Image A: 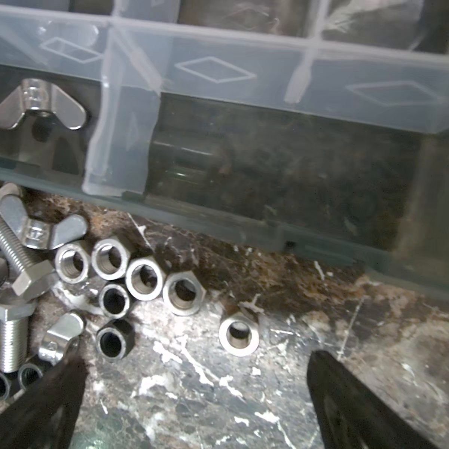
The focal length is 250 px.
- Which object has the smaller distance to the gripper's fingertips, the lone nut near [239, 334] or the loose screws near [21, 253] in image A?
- The lone nut.
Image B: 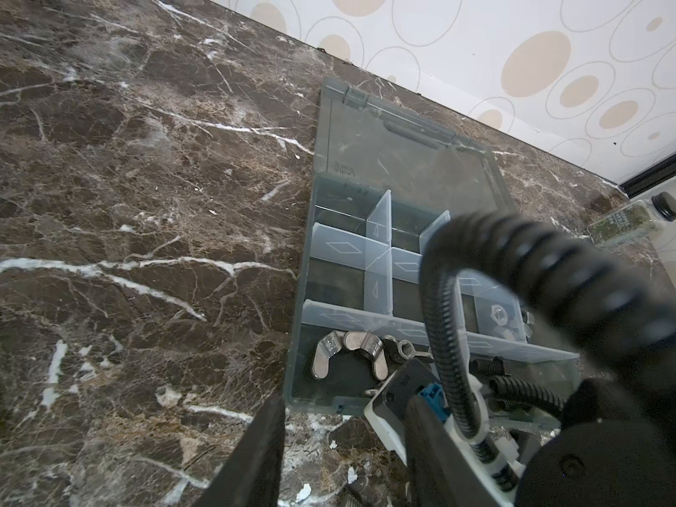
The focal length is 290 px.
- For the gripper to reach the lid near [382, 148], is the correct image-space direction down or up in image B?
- Up.
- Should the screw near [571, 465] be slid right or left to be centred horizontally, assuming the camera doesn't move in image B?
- Left.
